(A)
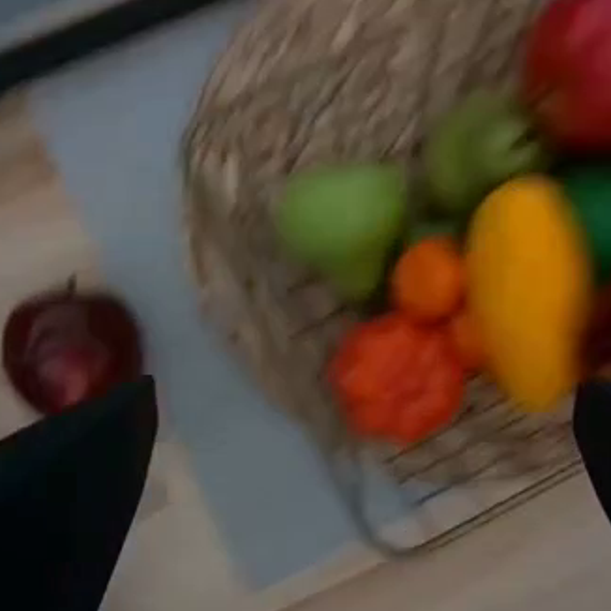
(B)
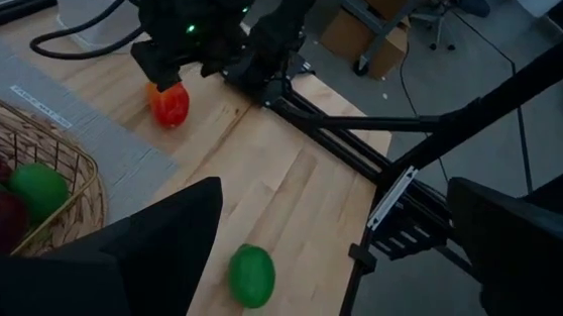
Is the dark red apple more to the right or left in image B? left
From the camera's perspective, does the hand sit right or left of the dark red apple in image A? right
